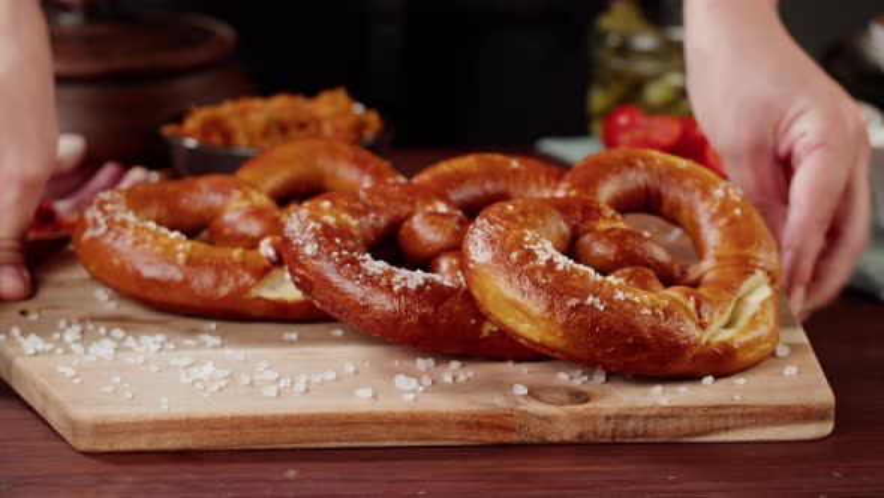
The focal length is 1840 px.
need distance the surface at (210, 122) to the pretzel seen at (622, 272)
[m] Answer: 0.333m
Roughly how much farther back than the pretzel seen at (622, 272) is the surface at (210, 122)? [m] Answer: 0.256m
How far does the surface at (725, 402) lie from the point of view of this shot? [m] Answer: 0.711m
Say whether the surface at (315, 279) sits closer to the lens than the surface at (285, 113) does. Answer: Yes
Based on this photo, what's the distance between the surface at (315, 279) and the surface at (285, 113)? [m] Answer: 0.275m
